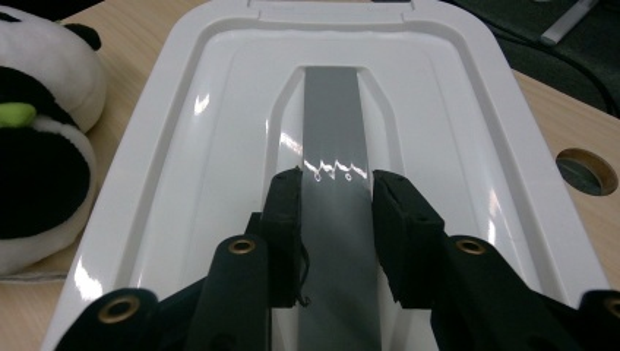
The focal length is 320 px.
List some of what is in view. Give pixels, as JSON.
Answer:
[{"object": "grey handle", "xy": [332, 125]}]

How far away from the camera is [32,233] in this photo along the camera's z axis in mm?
194

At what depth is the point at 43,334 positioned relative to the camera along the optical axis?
20.9cm

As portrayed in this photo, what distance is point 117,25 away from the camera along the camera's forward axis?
14.89 inches

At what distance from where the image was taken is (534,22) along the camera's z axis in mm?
1445

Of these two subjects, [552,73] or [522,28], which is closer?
[552,73]

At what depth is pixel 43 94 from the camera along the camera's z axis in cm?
20.6

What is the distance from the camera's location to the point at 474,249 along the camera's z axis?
7.0 centimetres

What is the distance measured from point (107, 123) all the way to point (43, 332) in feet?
0.590

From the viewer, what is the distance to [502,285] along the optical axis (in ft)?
0.190

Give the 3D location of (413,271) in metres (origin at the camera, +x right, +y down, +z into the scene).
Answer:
(0.025, 0.023, 0.077)

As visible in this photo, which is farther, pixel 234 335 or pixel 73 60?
pixel 73 60

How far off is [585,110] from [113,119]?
0.466 m

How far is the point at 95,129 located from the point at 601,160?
0.467 m

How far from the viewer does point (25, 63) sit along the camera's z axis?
21.7cm

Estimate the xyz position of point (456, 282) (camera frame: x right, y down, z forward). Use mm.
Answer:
(29, 21, 62)

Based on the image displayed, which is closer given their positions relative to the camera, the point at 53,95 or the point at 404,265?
the point at 404,265

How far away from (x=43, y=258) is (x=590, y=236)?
404 millimetres
